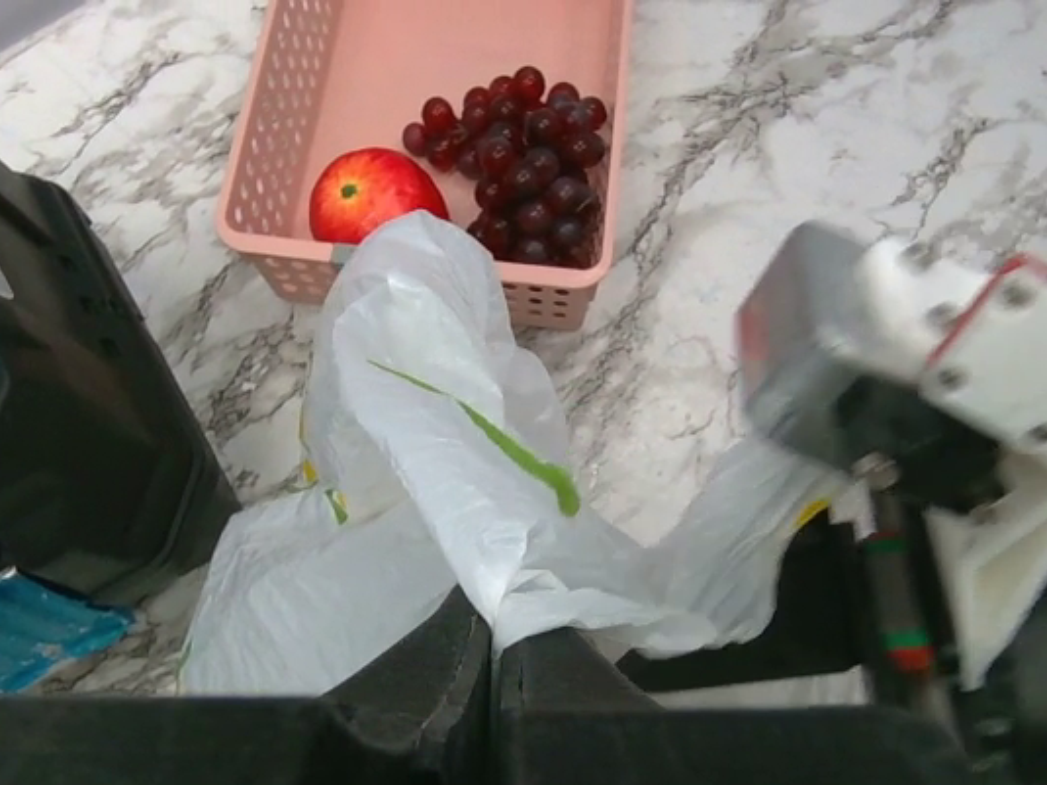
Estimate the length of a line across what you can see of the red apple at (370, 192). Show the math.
Real size ≈ 6.9 cm
Edges: (309, 210), (429, 176)
Size in the image = √((429 - 309)² + (210 - 176)²) = 125 px
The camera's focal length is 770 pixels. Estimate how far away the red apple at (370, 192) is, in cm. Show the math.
Distance from the camera = focal length · real size / size in the image = 770 · 6.9 / 125 = 42.5 cm
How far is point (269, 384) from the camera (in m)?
0.465
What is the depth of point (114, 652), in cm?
42.1
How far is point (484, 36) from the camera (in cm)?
53.1
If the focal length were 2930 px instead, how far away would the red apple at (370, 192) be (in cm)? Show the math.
Distance from the camera = focal length · real size / size in the image = 2930 · 6.9 / 125 = 161.7 cm
